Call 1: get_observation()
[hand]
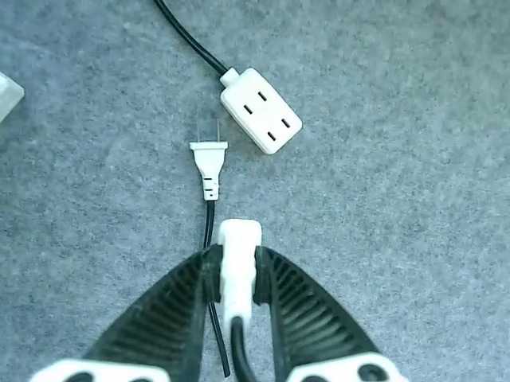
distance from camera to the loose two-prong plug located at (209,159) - 23.1cm
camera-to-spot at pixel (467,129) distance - 27.3cm
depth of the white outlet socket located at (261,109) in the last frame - 22.2cm
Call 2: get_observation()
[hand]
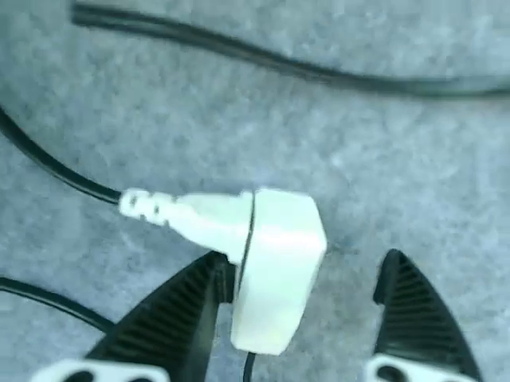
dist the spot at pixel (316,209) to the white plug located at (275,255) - 2.1cm
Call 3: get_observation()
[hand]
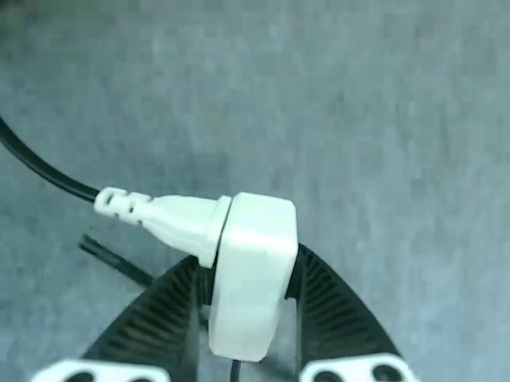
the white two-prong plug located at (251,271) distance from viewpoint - 10.9cm
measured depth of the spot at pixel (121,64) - 17.4cm
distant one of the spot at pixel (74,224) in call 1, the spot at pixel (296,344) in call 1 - the spot at pixel (74,224) in call 1
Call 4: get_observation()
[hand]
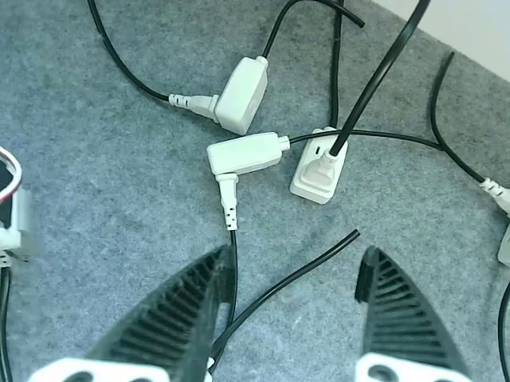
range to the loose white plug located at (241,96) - 25.2cm
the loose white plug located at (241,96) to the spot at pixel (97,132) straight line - 11.2cm
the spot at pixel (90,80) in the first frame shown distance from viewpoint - 22.1cm
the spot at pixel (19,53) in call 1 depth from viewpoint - 21.2cm
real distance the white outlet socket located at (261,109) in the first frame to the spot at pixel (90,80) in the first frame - 10.6cm
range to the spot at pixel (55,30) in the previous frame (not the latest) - 17.7cm
